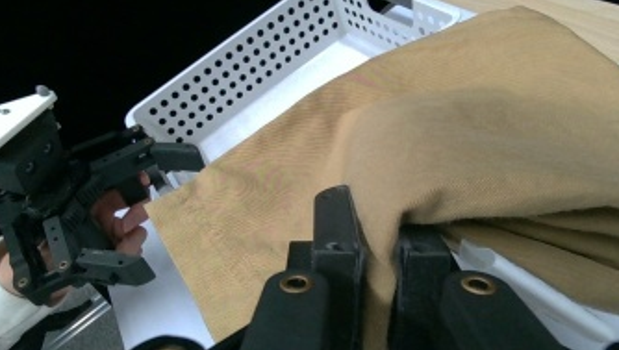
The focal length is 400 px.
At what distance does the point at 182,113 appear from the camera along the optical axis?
0.470 meters

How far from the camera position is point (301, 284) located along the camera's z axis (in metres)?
0.072

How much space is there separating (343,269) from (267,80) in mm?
452

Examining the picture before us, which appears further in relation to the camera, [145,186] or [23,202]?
[145,186]

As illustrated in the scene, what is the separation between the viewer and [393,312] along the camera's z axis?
80mm

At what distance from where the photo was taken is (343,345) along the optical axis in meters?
0.078

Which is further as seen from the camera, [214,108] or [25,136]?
[214,108]

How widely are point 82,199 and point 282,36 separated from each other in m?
0.296

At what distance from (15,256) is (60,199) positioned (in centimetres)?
4.6

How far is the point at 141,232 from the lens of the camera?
351 mm

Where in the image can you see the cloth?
(503,125)

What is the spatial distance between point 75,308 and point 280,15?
1.323m

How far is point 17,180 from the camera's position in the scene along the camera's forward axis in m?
0.259

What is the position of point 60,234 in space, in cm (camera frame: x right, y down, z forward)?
(-16.0, 3.8, 26.1)

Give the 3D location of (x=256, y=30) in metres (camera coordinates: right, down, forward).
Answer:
(-0.060, -0.164, 0.465)

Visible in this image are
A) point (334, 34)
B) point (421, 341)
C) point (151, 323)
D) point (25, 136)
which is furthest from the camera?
point (334, 34)

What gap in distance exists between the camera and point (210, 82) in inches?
18.44

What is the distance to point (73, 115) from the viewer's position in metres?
1.050
